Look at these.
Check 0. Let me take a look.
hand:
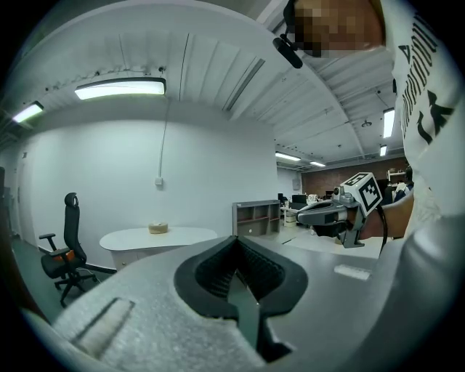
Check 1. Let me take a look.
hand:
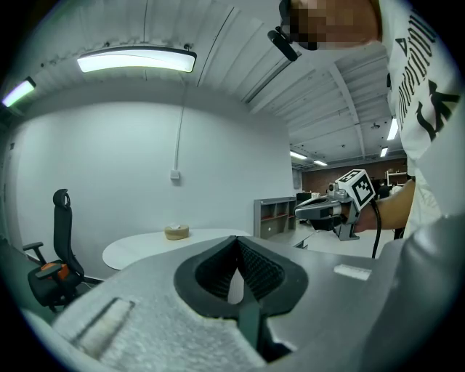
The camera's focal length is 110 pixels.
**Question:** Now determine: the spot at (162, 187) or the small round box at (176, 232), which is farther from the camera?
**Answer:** spot at (162, 187)

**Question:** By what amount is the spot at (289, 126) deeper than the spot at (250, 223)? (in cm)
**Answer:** 70

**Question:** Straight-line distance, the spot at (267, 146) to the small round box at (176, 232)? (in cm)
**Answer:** 167

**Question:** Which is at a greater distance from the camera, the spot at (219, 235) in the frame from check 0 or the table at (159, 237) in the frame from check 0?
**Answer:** spot at (219, 235) in the frame from check 0

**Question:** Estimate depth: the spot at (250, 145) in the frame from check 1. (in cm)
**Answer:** 152

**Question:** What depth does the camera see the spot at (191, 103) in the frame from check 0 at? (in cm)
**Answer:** 143

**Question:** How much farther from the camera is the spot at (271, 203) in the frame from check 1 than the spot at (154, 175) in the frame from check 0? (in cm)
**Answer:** 29

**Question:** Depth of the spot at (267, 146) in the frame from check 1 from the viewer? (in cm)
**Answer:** 168

